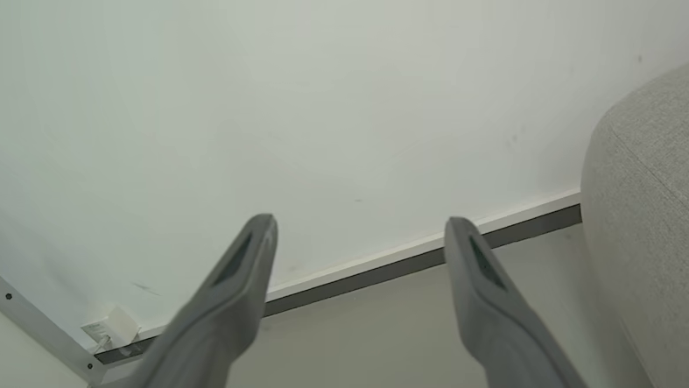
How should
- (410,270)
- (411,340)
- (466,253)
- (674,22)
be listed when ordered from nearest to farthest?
(466,253) < (674,22) < (411,340) < (410,270)

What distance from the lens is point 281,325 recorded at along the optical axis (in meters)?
0.914

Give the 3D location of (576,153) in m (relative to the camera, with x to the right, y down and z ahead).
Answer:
(0.371, -0.065, 0.666)

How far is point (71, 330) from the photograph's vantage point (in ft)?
3.426

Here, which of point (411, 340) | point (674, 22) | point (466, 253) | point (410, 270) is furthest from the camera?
point (410, 270)

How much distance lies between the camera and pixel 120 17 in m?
0.649

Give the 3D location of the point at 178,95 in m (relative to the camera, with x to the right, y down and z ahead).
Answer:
(-0.268, -0.160, 0.705)

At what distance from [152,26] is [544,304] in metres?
0.727

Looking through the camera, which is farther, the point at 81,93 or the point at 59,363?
the point at 59,363

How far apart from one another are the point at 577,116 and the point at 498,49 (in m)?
0.166

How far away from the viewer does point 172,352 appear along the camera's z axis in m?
0.071

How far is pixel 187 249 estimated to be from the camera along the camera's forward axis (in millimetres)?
884

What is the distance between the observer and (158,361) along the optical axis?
70mm

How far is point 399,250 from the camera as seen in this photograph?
81.1cm

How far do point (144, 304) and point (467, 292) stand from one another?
105.7cm

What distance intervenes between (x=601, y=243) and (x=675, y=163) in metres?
0.127

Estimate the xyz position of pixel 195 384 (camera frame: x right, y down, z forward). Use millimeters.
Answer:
(-24, 30, 69)

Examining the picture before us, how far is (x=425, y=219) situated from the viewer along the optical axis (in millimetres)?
775

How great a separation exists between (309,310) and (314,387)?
0.641 ft

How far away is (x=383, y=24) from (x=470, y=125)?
8.06 inches

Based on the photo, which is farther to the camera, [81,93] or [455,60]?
[81,93]

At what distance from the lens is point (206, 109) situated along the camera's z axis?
0.711 m
